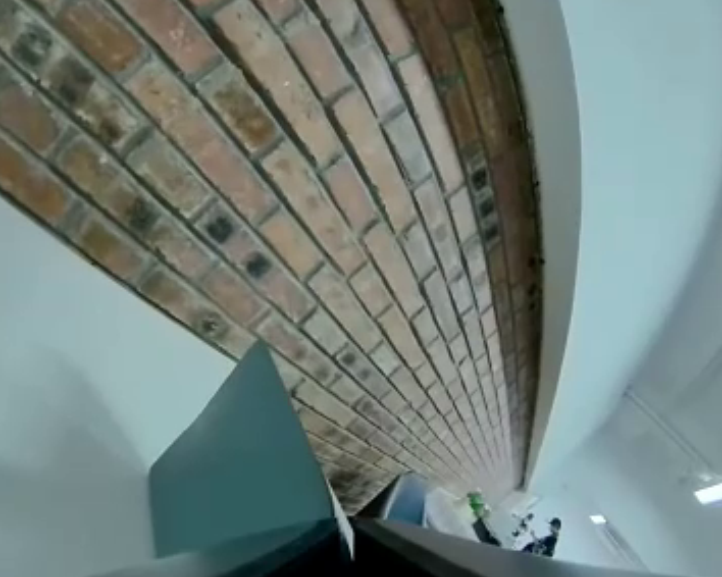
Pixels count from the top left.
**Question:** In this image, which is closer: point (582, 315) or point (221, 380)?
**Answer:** point (221, 380)

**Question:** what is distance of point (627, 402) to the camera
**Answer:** around 2.965 m

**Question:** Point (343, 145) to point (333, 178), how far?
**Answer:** around 0.049 m

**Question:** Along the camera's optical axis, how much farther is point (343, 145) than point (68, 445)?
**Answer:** around 0.305 m

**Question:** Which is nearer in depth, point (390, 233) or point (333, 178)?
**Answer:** point (333, 178)

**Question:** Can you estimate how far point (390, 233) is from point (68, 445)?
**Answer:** around 0.524 m

